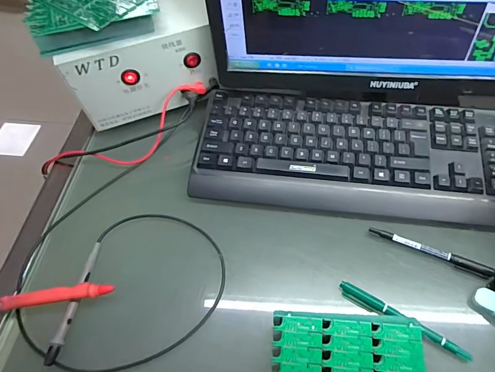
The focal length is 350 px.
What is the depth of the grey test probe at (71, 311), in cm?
37.3
